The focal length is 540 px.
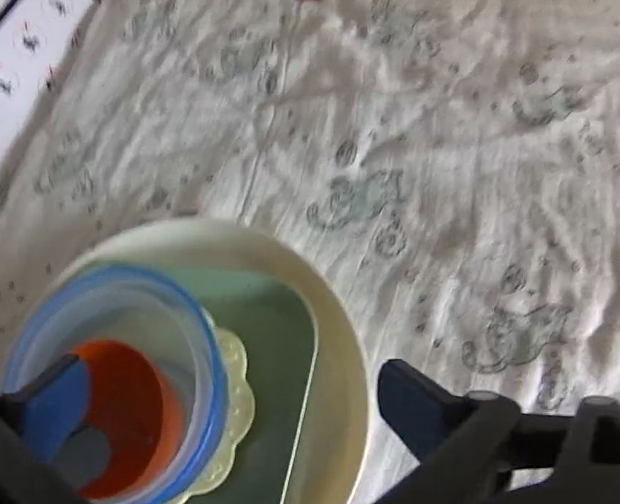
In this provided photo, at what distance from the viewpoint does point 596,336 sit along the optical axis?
210 mm

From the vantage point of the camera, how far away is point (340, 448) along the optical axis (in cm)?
19.4

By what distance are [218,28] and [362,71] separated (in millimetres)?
116

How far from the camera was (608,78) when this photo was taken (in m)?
0.264

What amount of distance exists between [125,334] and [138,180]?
0.126 m

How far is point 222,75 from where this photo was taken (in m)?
0.323

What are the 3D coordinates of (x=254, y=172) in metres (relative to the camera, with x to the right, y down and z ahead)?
(-0.029, -0.042, 0.282)

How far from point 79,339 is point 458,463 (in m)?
0.182

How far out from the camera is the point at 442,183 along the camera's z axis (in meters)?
0.257

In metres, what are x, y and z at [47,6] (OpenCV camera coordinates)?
(-0.226, -0.219, 0.397)

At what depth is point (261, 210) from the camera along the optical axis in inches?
10.67

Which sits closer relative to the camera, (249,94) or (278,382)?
(278,382)

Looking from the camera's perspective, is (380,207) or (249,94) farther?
(249,94)

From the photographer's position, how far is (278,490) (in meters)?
0.193

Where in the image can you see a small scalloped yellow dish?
(236, 410)

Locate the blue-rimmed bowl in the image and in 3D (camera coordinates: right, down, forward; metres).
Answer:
(139, 288), at (-0.068, 0.015, 0.207)

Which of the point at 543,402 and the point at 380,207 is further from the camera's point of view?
the point at 380,207

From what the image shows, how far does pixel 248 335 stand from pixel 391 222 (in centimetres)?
8.7

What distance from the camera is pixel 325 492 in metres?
0.187
